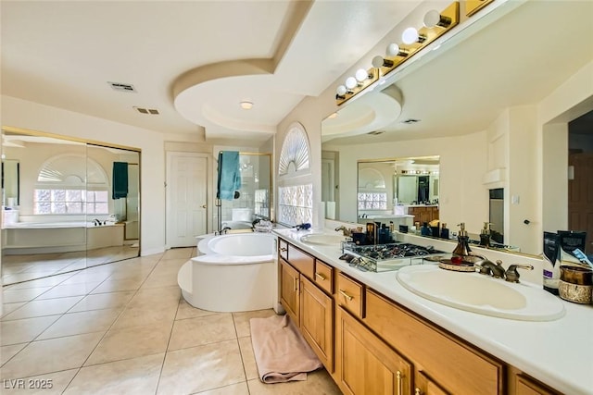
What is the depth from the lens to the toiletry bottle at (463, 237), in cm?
126.3
